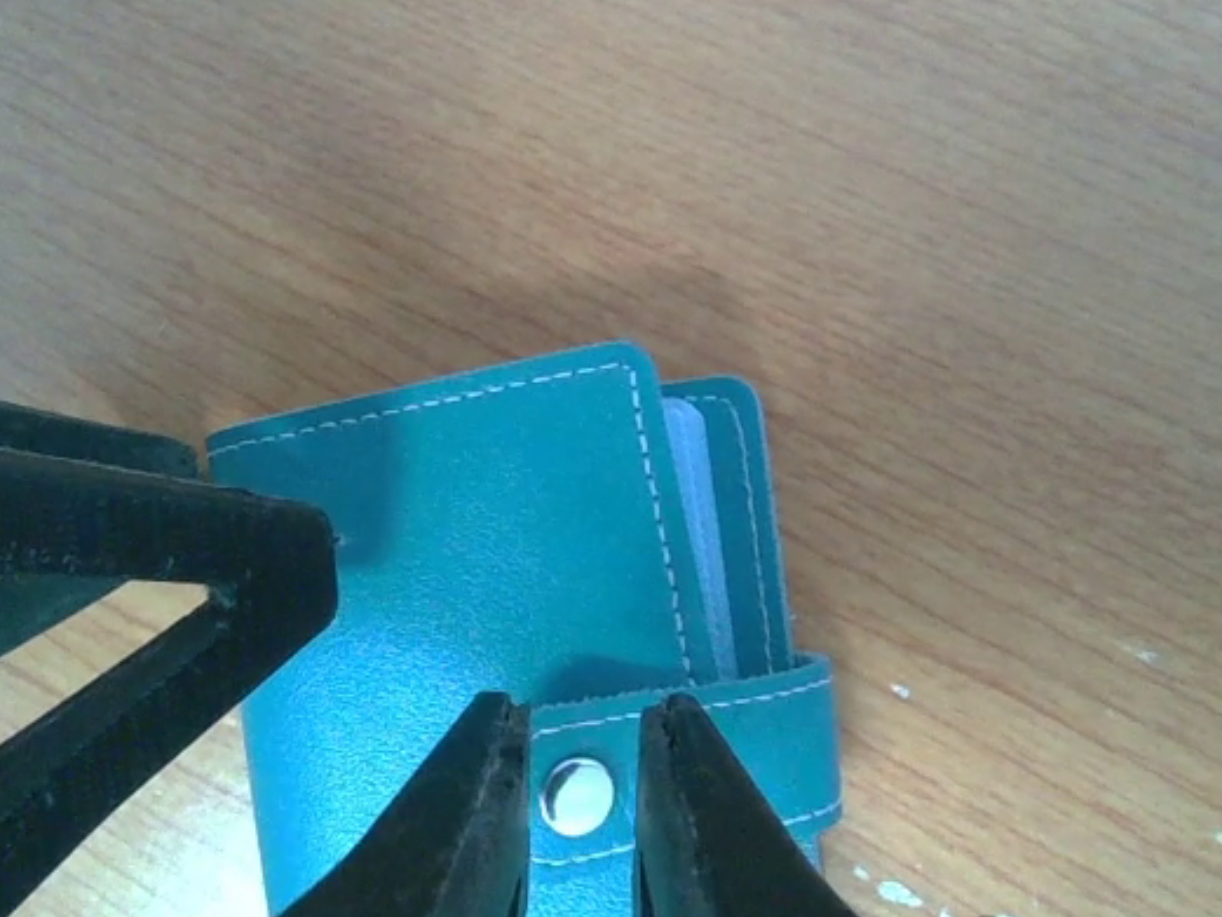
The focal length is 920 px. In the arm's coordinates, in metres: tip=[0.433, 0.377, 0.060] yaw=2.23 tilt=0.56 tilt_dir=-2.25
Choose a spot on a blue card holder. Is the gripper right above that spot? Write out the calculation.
Blue card holder: pixel (557, 526)
Going straight down, the gripper lands at: (617, 686)
Offset right in the image ~ -0.007 m
Offset up in the image ~ 0.020 m
Image right, in the arm's axes = (cos(yaw), sin(yaw)) = (cos(2.23), sin(2.23)) = (-0.612, 0.790)
Image up, in the arm's axes = (-sin(yaw), cos(yaw)) = (-0.790, -0.612)
Move = offset right * image right + offset up * image up = -0.007 * (-0.612, 0.790) + 0.020 * (-0.790, -0.612) = (-0.012, -0.018) m
Target = tip + move = (0.433, 0.377) + (-0.012, -0.018) = (0.421, 0.359) m
Length of the move = sqrt((-0.012)**2 + (-0.018)**2) = 0.022 m
Lined up (within 0.02 m)? 0.022 >= 0.02, so no
